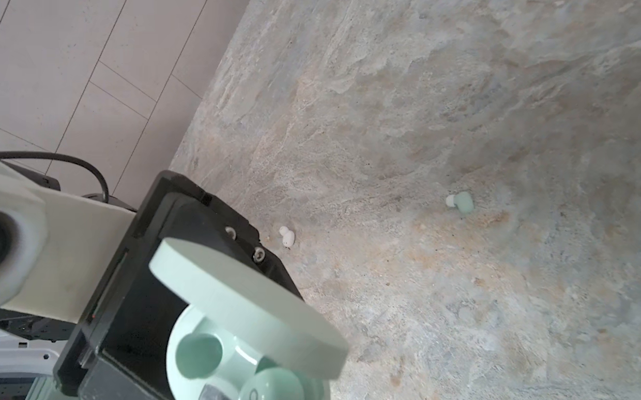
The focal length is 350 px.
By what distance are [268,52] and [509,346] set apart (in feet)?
1.801

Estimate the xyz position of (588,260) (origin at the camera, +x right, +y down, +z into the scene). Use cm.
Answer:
(22.5, 5.2, 32.7)

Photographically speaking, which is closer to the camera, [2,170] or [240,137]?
[2,170]

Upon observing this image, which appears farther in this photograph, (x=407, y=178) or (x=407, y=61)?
(x=407, y=61)

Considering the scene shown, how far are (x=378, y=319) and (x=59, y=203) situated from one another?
33.7cm

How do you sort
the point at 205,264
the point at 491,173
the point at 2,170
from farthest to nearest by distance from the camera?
the point at 491,173 → the point at 2,170 → the point at 205,264

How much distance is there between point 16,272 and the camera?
0.292 ft

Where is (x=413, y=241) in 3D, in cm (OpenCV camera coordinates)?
(9.9, 4.7, 40.0)

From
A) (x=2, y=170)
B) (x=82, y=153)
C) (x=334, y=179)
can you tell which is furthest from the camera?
(x=82, y=153)

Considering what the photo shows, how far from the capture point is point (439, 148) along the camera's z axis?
16.75 inches

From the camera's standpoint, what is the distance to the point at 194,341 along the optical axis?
0.369 feet

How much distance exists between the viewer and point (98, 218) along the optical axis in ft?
0.435

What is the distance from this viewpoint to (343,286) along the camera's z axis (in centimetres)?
41.8

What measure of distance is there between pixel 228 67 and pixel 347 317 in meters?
0.507

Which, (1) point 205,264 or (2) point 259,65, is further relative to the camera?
(2) point 259,65

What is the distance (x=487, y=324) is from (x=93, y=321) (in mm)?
333

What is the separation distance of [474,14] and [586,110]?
17.0cm

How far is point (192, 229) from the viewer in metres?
0.130

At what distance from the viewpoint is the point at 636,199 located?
1.082ft

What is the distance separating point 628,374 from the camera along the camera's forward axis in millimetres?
287

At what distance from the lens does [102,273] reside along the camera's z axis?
0.460 feet

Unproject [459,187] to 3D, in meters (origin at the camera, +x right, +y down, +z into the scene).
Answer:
(0.144, -0.008, 0.400)

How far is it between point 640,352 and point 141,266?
0.363 metres
